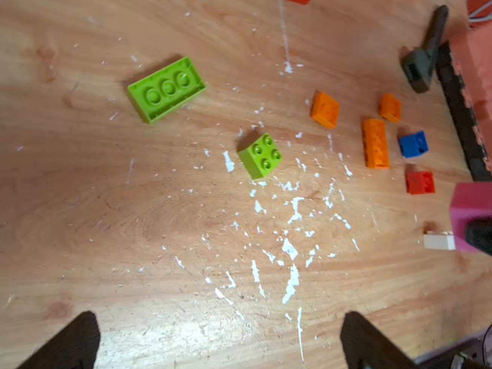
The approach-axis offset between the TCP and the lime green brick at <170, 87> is 17.4 centimetres.
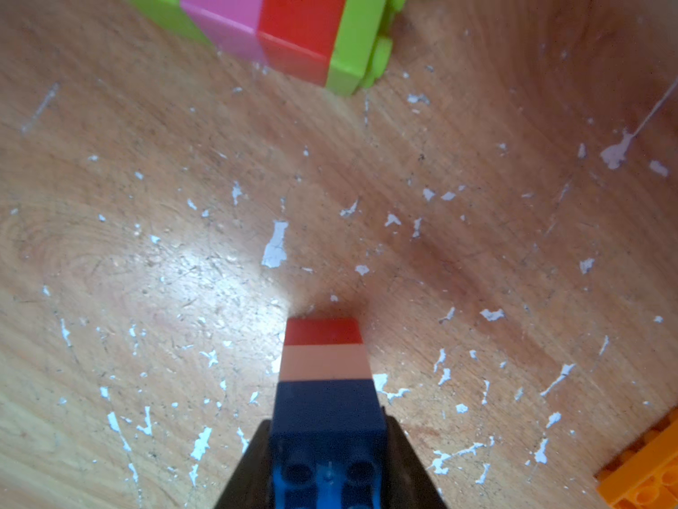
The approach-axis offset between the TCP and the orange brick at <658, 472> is 3.4 centimetres.
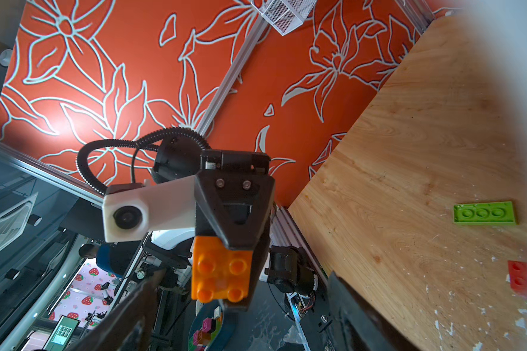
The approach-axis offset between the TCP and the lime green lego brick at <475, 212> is 20.6 centimetres.
